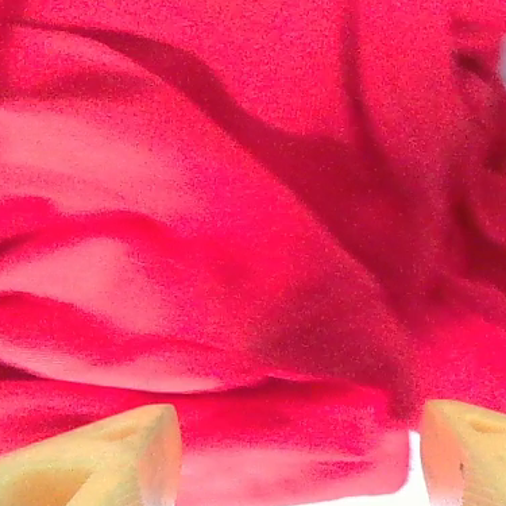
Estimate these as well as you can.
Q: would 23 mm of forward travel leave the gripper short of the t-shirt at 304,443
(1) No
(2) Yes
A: (2) Yes
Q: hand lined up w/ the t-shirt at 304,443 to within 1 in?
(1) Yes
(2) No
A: (2) No
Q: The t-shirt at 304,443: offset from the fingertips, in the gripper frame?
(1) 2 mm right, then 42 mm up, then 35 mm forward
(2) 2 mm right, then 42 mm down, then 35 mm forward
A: (2) 2 mm right, then 42 mm down, then 35 mm forward
